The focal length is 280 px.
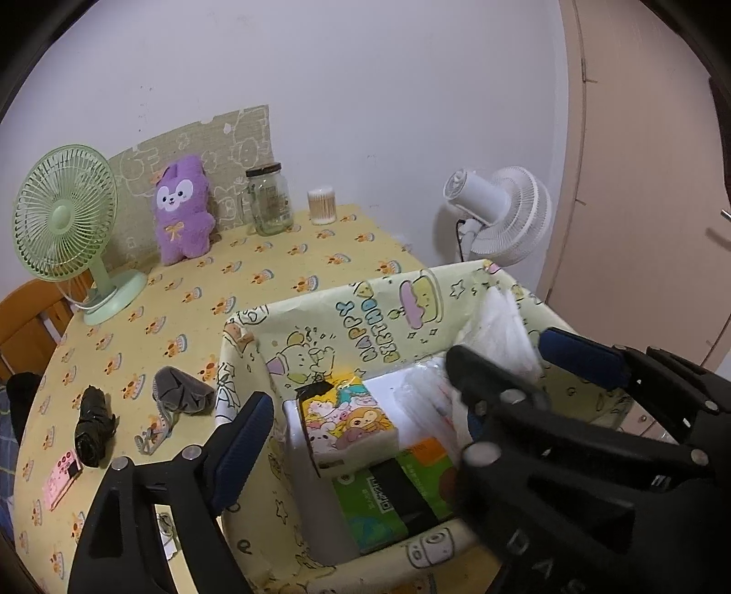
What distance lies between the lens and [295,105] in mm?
473

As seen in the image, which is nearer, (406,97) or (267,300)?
(267,300)

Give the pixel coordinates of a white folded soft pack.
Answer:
[503,329]

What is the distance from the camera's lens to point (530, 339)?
0.16m

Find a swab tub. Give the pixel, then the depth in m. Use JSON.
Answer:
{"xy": [322, 206], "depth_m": 0.527}

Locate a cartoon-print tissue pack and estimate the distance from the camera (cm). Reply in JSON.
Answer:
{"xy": [347, 421], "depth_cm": 15.8}

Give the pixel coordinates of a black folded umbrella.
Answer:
(92, 425)

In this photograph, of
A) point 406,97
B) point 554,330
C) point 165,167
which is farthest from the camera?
point 406,97

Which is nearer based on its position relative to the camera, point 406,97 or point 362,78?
point 362,78

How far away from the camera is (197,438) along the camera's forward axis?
194 millimetres

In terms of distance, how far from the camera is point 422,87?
532mm

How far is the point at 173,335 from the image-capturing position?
0.30 meters

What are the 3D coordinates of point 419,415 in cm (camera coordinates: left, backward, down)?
(-3.7, -19.7, 7.0)

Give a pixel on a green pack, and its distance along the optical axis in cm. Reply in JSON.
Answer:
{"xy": [375, 503], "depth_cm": 13.1}

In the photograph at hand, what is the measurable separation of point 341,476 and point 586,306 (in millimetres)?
1183

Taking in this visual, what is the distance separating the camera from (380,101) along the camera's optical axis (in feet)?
1.74

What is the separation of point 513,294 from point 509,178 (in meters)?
0.62

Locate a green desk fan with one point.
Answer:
[64, 215]

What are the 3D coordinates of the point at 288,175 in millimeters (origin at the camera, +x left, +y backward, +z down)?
(185, -572, -334)

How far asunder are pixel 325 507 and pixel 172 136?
694 mm

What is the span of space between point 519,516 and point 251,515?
0.308ft

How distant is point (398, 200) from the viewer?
71.4 centimetres

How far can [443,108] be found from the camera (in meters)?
0.58
